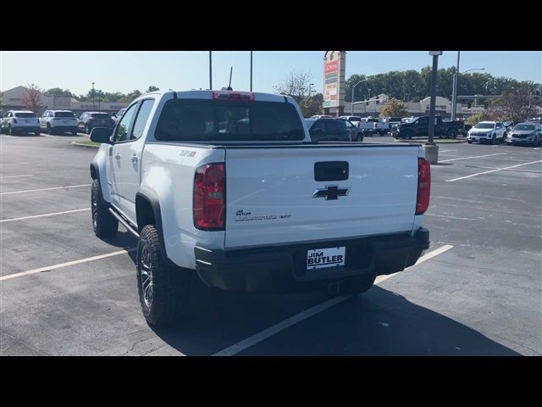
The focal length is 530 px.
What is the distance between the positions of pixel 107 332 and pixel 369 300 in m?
2.67

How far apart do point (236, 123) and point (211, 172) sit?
2260 millimetres

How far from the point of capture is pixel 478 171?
64.9ft

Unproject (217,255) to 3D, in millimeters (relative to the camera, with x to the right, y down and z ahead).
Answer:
(-394, 381, 3912)

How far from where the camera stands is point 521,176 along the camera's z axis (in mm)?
18344

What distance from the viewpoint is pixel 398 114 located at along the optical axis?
3088 inches

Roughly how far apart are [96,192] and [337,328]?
4603 millimetres

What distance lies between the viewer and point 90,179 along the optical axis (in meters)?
15.8

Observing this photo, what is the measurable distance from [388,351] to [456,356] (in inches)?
21.3

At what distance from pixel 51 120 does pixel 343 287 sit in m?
41.7

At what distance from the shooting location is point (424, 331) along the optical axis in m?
4.80

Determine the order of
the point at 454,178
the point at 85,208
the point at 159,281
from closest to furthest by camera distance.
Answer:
the point at 159,281 → the point at 85,208 → the point at 454,178

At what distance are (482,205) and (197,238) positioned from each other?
9509 mm

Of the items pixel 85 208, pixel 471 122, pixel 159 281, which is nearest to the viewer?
pixel 159 281

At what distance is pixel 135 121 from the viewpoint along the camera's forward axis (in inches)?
254

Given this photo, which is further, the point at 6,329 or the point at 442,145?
the point at 442,145

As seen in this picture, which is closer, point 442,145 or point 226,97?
point 226,97

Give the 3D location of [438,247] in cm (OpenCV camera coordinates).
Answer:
(251, 65, 802)

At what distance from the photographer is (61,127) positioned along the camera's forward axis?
4219cm

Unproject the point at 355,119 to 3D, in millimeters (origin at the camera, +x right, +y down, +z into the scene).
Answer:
(8313, -8229, 52719)

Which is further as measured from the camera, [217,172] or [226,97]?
[226,97]

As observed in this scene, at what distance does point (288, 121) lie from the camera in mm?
6375

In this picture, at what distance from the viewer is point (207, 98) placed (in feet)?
19.4
